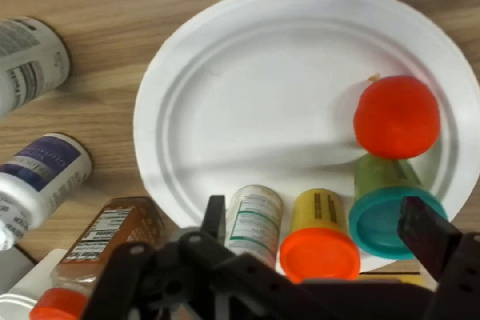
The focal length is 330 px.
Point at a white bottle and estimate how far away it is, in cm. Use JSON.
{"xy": [22, 191], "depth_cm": 20.5}
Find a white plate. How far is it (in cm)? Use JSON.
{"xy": [253, 85], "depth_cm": 20.3}
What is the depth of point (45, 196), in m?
0.22
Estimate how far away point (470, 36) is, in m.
0.17
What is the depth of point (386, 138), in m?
0.17
